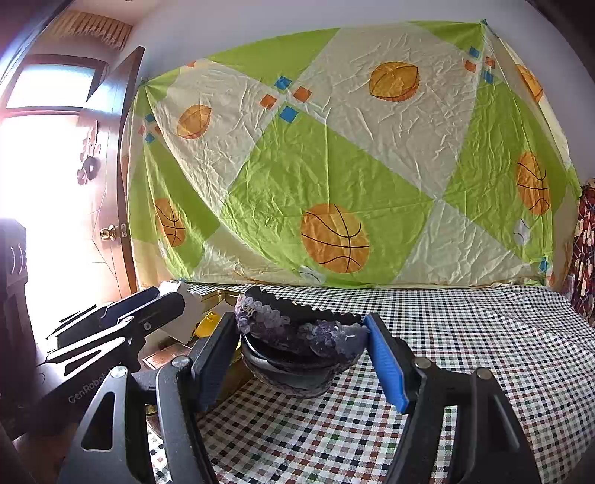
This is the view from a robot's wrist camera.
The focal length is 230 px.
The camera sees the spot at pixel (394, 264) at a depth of 47.9 cm.
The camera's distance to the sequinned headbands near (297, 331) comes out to 10.4 cm.
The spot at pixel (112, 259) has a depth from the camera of 74.7 cm.
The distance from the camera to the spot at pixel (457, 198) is 40.5 cm.
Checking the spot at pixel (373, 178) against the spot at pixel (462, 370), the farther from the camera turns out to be the spot at pixel (373, 178).
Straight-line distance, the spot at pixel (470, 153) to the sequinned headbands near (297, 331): 53.9 cm.
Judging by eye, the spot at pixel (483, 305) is 34.3 cm from the camera.
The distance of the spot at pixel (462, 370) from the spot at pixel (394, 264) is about 29.8 cm.
